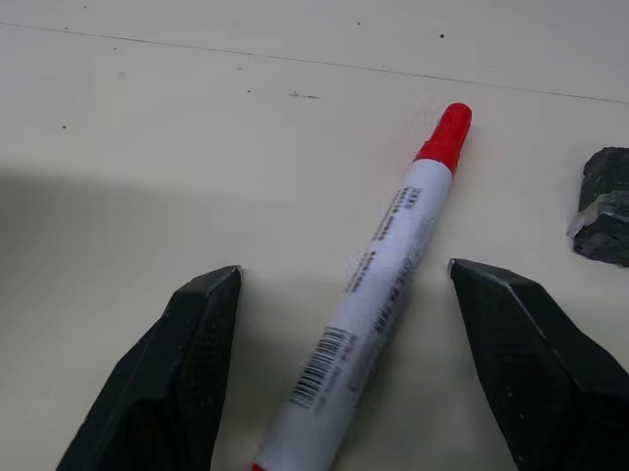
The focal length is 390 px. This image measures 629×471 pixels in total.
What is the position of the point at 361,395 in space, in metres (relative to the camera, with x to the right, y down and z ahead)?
(0.012, 0.037, 0.088)

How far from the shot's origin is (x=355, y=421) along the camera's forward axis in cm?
8.7

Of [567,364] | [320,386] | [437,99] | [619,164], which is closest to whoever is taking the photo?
[567,364]

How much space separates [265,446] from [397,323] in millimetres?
43

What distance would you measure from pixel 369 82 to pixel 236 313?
11.1 centimetres

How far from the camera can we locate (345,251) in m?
0.11

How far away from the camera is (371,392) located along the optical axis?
91 mm

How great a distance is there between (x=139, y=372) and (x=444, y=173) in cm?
9.3

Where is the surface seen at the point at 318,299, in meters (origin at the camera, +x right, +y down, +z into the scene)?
(0.003, 0.017, 0.102)

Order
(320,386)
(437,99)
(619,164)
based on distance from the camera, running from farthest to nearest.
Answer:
(437,99) > (619,164) > (320,386)

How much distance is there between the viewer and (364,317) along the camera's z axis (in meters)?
0.09

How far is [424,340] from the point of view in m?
0.10

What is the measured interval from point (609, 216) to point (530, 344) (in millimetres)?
59

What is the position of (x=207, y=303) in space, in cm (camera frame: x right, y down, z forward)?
(-2.0, 1.3, 7.5)

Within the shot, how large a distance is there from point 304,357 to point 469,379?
4.0cm

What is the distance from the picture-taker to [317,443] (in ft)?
0.25

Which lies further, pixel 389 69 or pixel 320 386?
pixel 389 69

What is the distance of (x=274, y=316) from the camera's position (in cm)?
9.9

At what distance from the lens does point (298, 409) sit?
8.0cm

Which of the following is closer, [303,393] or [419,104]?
[303,393]

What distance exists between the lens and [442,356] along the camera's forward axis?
0.10 meters

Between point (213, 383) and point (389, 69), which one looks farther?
point (389, 69)
